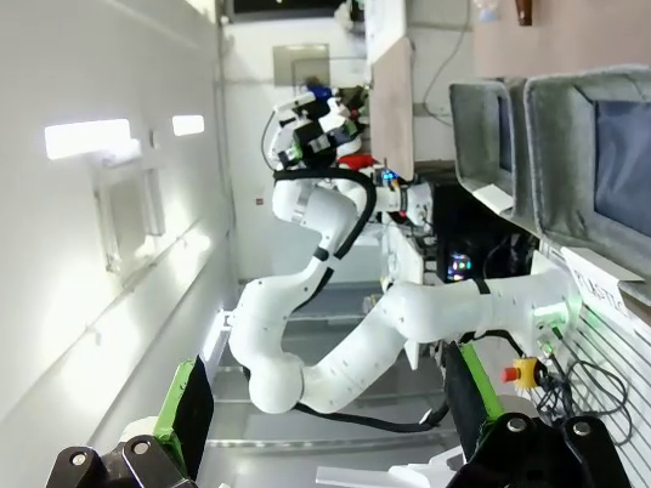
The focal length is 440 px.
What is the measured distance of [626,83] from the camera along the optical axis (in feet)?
1.288

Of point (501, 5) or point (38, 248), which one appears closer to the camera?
point (501, 5)

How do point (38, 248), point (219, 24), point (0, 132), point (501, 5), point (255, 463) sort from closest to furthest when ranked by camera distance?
point (501, 5) < point (0, 132) < point (38, 248) < point (255, 463) < point (219, 24)

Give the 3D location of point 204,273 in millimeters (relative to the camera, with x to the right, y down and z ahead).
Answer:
(-1308, 319, 4685)

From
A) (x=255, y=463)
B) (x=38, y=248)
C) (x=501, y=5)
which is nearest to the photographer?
(x=501, y=5)

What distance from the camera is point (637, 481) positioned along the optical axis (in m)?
0.559

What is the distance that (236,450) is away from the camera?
355.5 cm

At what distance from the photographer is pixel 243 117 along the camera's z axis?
19.372ft

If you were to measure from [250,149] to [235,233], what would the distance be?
1226 millimetres

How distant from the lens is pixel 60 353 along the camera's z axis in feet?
6.740

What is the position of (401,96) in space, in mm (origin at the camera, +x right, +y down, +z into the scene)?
(377, -729, 2093)

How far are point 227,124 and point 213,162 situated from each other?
886 mm

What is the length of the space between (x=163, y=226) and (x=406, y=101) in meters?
2.442

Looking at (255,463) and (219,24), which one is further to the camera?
(219,24)

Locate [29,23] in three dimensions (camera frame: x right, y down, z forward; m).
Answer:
(-1.619, -1.242, 1.849)

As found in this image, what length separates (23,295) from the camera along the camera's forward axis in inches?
71.85

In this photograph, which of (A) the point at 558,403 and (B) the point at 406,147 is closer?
(A) the point at 558,403

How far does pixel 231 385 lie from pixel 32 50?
11.602 ft

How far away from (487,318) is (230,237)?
543.9 centimetres

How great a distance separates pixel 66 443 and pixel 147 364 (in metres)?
1.154

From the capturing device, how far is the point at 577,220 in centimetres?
56.6

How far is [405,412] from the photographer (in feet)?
13.601

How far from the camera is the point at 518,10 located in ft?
2.096
